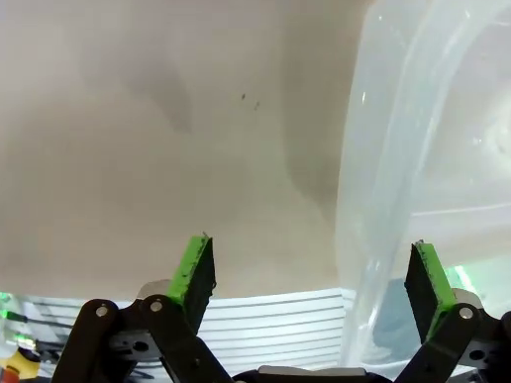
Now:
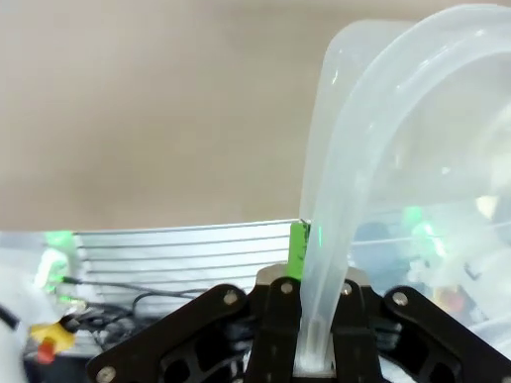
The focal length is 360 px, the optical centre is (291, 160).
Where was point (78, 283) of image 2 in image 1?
[29, 321]
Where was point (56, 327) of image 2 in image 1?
[17, 357]
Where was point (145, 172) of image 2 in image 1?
[24, 234]
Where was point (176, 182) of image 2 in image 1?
[68, 250]
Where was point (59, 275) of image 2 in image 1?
[4, 310]
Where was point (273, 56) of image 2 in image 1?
[185, 44]
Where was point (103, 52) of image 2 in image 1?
out of view
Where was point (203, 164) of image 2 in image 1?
[98, 229]
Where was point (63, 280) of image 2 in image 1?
[9, 316]
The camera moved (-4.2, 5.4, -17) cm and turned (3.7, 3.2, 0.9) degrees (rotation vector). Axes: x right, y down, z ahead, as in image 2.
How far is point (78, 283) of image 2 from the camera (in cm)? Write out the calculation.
Match in image 1: (29, 321)
Lens distortion: too large to triangulate
Depth ≈ 52.0 cm
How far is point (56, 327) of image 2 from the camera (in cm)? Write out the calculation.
Match in image 1: (17, 357)
Lens distortion: too large to triangulate
Depth ≈ 55.9 cm
